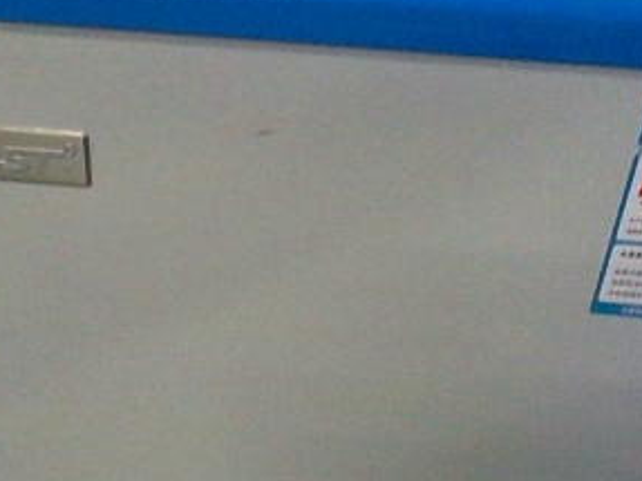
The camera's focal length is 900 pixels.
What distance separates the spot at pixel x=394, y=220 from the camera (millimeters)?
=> roughly 356 mm
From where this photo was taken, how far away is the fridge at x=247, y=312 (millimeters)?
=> roughly 385 mm
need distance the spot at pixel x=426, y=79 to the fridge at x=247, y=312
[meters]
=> roughly 0.128 m
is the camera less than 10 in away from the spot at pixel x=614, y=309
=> no
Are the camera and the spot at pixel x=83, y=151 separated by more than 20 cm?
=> yes
